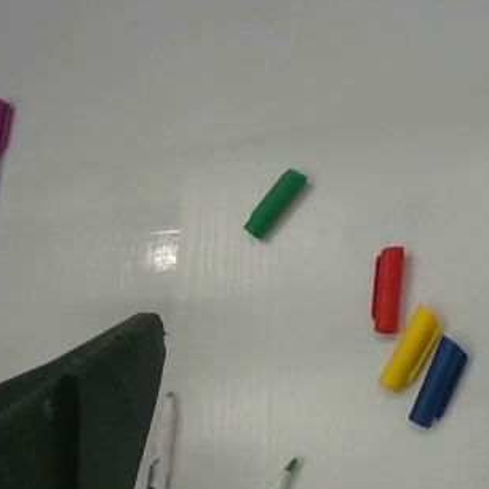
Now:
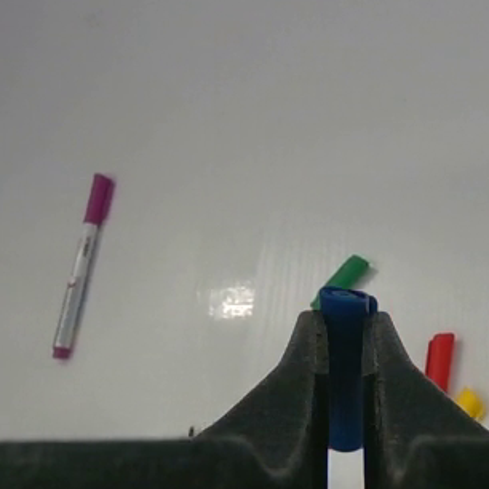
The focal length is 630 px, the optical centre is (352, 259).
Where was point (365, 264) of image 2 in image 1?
[302, 179]
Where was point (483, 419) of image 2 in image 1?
[440, 337]
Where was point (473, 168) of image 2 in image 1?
[416, 69]
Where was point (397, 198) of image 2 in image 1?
[333, 106]
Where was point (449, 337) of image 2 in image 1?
[398, 251]
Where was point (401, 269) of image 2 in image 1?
[342, 182]
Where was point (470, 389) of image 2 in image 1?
[424, 305]
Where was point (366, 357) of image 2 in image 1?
on the gripper
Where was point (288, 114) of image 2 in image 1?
[207, 20]
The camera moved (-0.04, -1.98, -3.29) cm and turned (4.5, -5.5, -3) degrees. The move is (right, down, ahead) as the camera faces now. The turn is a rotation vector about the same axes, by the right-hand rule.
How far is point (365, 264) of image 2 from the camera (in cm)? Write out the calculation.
Same point in image 1: (302, 179)
Lens distortion: small
Corrected for the turn = (302, 179) rotated by (-4.5, 5.5, 3) degrees = (366, 228)
Shift in y = 228 - 264 = -36 px
Pixels from centre = 228 - 259 = -31 px
Depth = (focal length * move down - pixels from centre * move ahead) / shift = (630 * (-1.98) - (-31) * (-3.29)) / (-36) = (-1247.4 - 101.99) / (-36) = -1349.39 / (-36) = 37.5 cm
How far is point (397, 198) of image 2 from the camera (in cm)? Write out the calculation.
Same point in image 1: (333, 106)
Lens distortion: small
Corrected for the turn = (333, 106) rotated by (-4.5, 5.5, 3) degrees = (400, 158)
Shift in y = 158 - 198 = -40 px
Pixels from centre = 158 - 259 = -101 px
Depth = (focal length * move down - pixels from centre * move ahead) / shift = (630 * (-1.98) - (-101) * (-3.29)) / (-40) = (-1247.4 - 332.29) / (-40) = -1579.69 / (-40) = 39.5 cm
